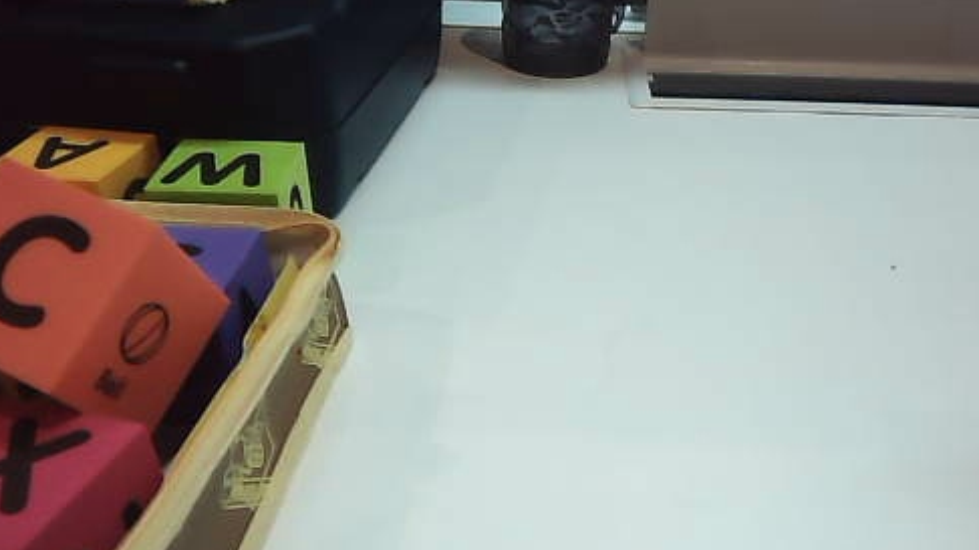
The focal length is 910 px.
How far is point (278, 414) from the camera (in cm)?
29.6
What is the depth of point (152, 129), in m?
0.39
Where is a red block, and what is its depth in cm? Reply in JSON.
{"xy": [11, 506], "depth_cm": 21.1}
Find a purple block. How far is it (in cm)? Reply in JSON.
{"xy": [230, 254], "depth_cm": 30.7}
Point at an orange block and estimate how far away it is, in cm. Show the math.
Position in the image: (51, 285)
Edge pixels: (26, 383), (115, 206)
Span in the image = √((115 − 26)² + (383 − 206)²) = 198 px
Real span ≈ 5.0 cm
Depth = focal length × real span ÷ span in the image = 910 × 5.0 ÷ 198 = 23.0 cm
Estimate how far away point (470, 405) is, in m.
0.33
